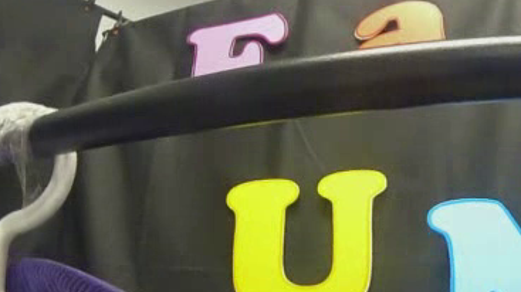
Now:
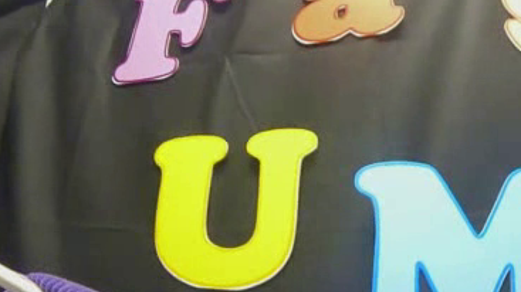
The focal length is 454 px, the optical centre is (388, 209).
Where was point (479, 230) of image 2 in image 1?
out of view
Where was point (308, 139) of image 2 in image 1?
[377, 180]
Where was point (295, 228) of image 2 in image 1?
[371, 265]
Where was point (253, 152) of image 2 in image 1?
[324, 193]
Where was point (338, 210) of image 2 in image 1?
[412, 247]
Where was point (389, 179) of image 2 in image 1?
[460, 216]
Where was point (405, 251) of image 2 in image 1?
[478, 282]
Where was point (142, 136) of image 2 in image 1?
[212, 180]
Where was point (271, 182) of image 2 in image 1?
[344, 221]
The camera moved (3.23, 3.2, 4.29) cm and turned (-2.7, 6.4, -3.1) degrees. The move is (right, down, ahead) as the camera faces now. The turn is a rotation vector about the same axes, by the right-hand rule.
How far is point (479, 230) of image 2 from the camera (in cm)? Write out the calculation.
Same point in image 1: out of view, so can't triangulate
Estimated depth ≈ 69.0 cm
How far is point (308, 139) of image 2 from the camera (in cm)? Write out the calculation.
Same point in image 1: (377, 180)
Lens distortion: too large to triangulate
Estimated depth ≈ 75.5 cm
